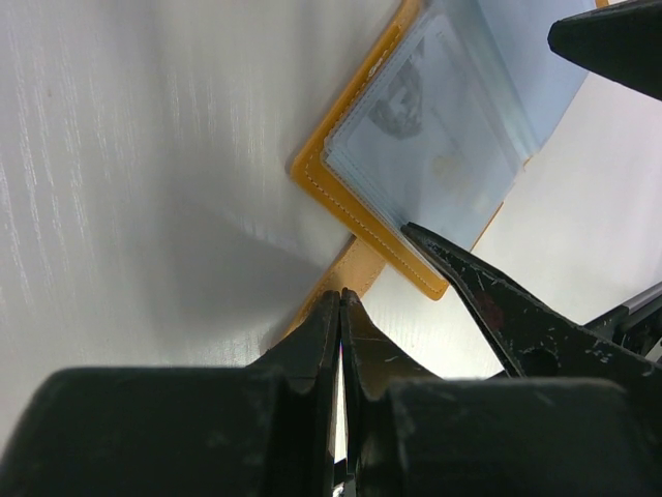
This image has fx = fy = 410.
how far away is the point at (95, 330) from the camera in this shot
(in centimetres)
10.7 cm
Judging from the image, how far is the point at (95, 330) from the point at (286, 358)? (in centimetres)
5.9 cm
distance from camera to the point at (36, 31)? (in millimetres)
81 mm
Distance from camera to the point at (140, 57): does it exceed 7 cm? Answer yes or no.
yes
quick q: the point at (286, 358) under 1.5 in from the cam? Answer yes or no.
no
